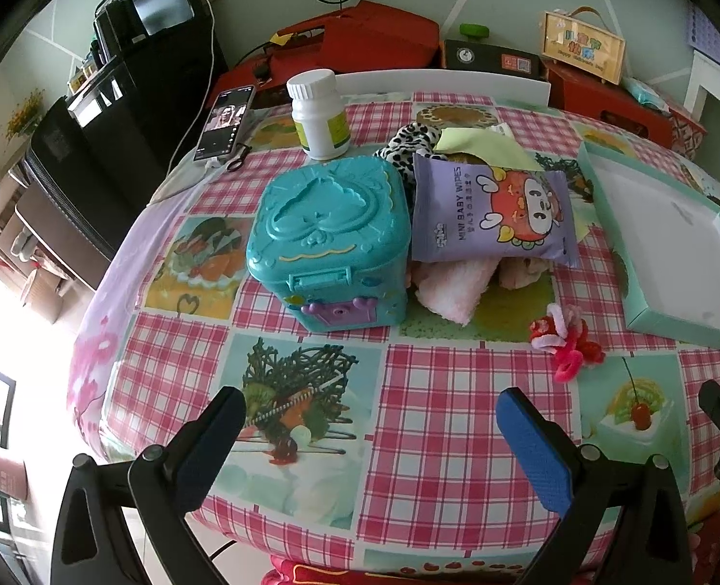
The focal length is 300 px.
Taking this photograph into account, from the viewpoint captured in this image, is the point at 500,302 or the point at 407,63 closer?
the point at 500,302

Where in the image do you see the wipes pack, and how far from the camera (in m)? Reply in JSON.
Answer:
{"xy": [491, 215], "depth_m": 0.141}

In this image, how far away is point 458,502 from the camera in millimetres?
123

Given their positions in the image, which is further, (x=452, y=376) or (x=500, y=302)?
(x=500, y=302)

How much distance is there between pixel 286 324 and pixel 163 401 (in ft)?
0.41

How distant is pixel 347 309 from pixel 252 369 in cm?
9.0

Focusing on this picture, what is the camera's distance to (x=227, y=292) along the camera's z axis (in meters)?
0.23

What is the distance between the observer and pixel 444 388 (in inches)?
6.54

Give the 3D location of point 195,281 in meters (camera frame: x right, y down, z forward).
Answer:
(-0.153, -0.011, 0.245)

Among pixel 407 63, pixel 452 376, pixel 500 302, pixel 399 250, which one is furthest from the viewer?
pixel 407 63

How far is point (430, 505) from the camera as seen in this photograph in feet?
0.41

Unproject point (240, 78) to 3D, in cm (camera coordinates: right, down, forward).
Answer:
(-27.3, -48.8, 50.3)

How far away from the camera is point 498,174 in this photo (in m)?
0.14

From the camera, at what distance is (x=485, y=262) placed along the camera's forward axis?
0.493ft

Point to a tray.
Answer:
(670, 248)

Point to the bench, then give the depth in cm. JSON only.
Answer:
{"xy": [448, 437], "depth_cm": 14.8}

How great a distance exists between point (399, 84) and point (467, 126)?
0.20 meters

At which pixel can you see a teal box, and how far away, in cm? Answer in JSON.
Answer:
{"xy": [330, 236], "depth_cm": 12.9}

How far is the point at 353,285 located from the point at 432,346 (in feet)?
0.25

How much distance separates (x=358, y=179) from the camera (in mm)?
148

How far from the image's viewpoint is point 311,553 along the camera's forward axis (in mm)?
118
